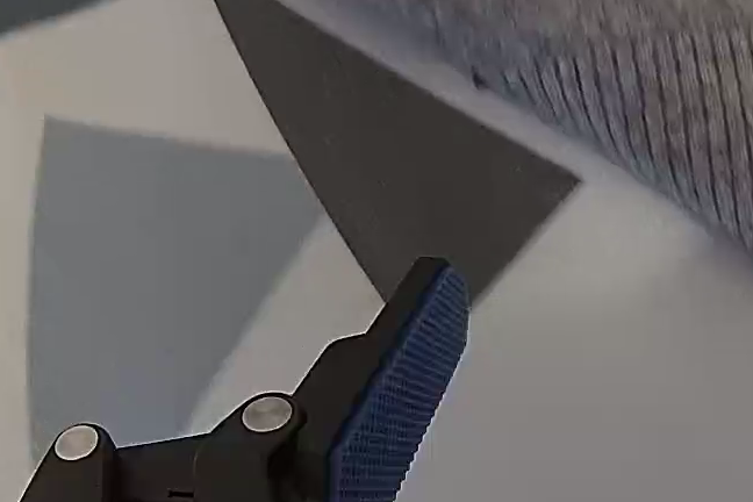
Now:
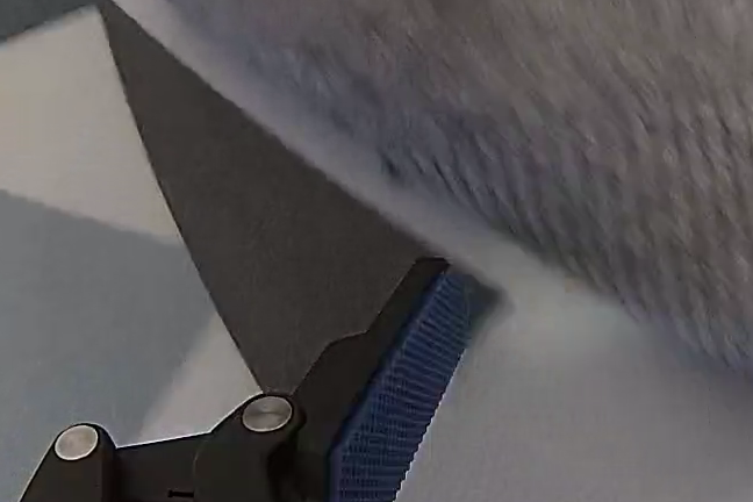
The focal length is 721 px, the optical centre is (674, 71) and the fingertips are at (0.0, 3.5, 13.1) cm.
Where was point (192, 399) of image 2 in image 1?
[296, 300]
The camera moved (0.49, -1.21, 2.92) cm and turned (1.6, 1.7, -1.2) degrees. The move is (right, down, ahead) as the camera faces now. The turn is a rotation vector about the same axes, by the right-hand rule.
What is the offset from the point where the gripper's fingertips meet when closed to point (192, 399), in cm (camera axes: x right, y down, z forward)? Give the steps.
Match in image 1: (296, 300)
Lens distortion: too large to triangulate
Depth by eye ≈ 9.9 cm
Right of the camera ≈ -8.8 cm
Down from the camera ≈ 6.0 cm
From the fingertips = (right, down, depth) − fingertips = (-8.8, 6.0, 9.9) − (0.0, 3.5, 13.1) = (-8.8, 2.5, -3.2) cm
Would the fingertips close on that exact spot? no
